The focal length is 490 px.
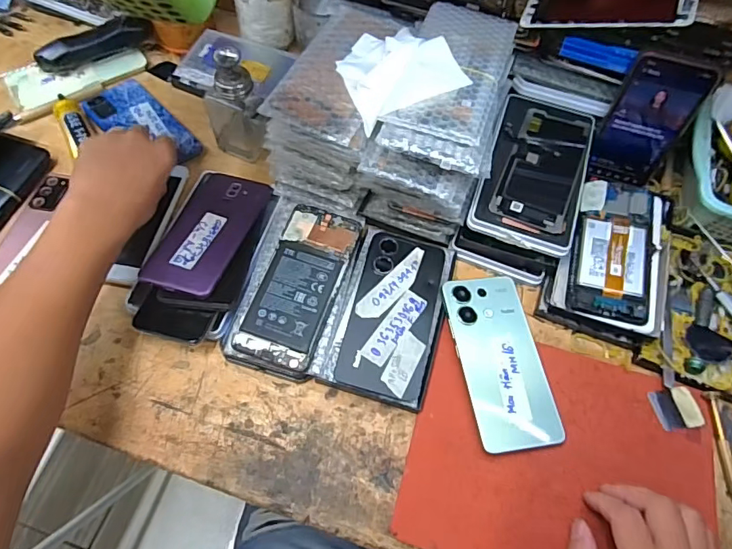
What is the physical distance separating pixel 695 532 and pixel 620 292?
0.200m

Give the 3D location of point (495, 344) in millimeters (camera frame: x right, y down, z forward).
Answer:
(118, 64, 449)

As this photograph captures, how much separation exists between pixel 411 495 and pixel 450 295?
0.179 m

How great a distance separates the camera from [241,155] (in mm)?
565

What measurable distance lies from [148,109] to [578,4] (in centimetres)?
49.4

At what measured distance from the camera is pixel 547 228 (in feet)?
1.537

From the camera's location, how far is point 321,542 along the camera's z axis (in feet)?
1.822

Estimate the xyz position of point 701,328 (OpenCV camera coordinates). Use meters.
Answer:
(0.317, 0.051, 0.472)

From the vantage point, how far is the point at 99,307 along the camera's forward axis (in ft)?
1.518

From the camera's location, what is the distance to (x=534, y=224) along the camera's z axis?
0.472 m

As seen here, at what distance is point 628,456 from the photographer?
0.419 m

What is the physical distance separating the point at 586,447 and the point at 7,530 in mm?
426

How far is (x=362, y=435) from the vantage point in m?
0.421

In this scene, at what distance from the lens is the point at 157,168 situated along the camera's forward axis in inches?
17.70

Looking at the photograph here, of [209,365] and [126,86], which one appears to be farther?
[126,86]

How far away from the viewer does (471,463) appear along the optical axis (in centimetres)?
40.8

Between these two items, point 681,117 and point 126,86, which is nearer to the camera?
point 681,117

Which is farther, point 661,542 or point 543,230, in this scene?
point 543,230

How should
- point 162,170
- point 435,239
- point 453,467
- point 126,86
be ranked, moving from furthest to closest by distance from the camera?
point 126,86 → point 435,239 → point 162,170 → point 453,467

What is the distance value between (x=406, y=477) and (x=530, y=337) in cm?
17.0

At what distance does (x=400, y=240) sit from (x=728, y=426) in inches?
13.15

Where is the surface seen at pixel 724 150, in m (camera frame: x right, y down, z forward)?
(0.371, -0.128, 0.517)

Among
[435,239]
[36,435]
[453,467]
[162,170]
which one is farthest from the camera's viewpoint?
[435,239]
